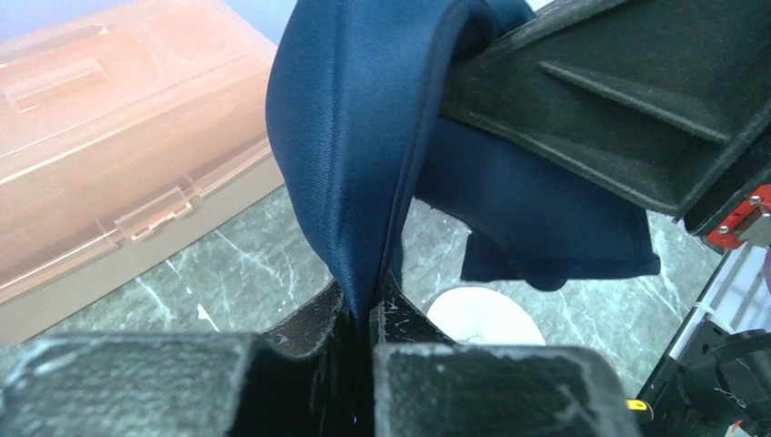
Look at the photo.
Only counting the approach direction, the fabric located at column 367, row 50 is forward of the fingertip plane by 1.7 centimeters.
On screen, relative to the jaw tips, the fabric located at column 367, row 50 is higher.
